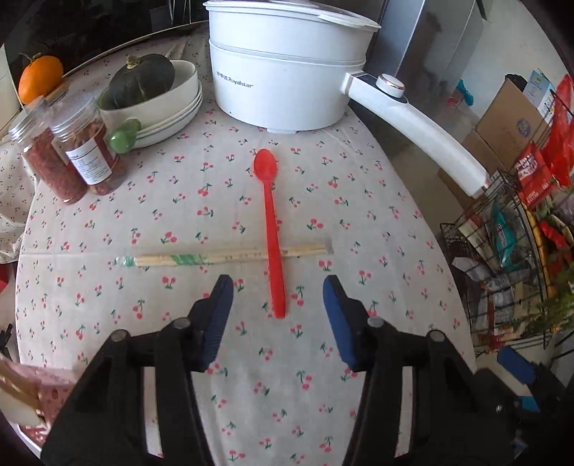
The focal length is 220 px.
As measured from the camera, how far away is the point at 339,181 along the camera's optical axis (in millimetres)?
258

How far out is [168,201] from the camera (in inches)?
8.61

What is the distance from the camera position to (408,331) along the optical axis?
177mm

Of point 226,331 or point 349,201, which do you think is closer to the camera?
point 226,331

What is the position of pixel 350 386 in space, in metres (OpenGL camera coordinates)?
(0.065, -0.142, -0.149)

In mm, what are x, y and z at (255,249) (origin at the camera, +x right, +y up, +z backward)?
(-21, -22, -205)

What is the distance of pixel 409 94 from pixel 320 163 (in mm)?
370

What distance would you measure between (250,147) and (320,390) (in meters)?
0.278

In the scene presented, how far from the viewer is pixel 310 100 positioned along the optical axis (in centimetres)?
23.5

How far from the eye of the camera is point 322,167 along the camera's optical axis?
0.266 meters

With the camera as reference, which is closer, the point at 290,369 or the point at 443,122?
the point at 290,369

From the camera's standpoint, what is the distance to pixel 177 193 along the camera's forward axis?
8.85 inches

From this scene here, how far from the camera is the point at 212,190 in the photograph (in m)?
0.231

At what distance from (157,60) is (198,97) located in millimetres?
87

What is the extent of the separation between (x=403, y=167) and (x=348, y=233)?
0.712m

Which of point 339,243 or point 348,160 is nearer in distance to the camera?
point 339,243

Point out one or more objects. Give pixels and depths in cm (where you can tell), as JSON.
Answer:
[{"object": "long handle", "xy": [415, 125], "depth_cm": 18.9}, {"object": "orange", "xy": [39, 79]}, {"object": "cherry-print tablecloth", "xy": [215, 358]}, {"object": "dark squash", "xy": [143, 82], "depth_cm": 19.2}, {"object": "white electric pot", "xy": [287, 72], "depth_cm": 19.6}, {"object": "red plastic spoon", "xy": [269, 222], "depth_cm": 21.0}]

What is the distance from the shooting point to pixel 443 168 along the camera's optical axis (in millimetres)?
194
